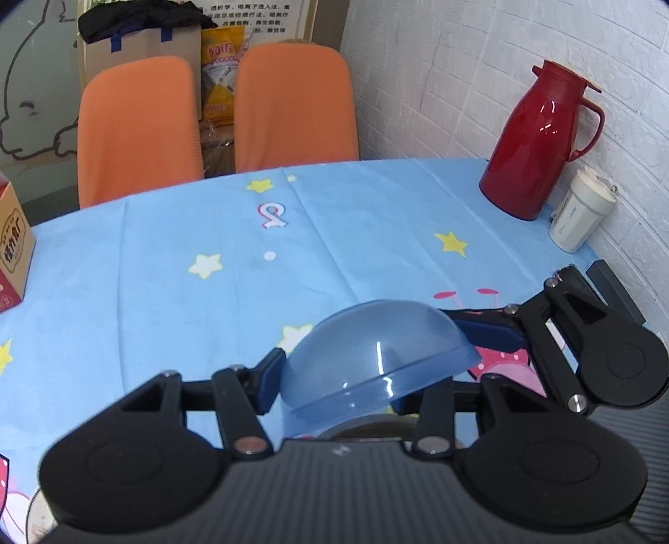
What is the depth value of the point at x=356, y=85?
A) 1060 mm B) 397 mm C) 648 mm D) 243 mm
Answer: A)
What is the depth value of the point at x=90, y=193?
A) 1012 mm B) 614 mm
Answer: B)
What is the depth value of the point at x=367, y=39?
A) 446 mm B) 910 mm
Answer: B)
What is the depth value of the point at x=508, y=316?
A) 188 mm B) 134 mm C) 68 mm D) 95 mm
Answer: B)
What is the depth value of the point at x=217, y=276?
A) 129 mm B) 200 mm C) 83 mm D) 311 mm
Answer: D)
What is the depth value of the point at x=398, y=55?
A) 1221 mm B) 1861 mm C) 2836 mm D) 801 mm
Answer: D)
